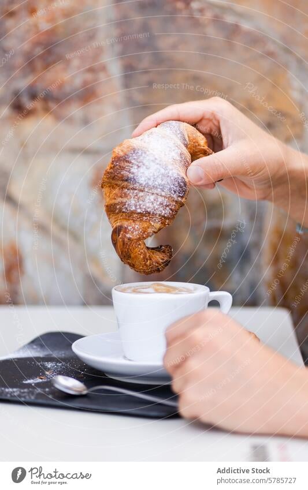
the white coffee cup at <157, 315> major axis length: 4.0 inches
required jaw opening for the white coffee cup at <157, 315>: 2.8 inches
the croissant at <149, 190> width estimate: 3.0 inches
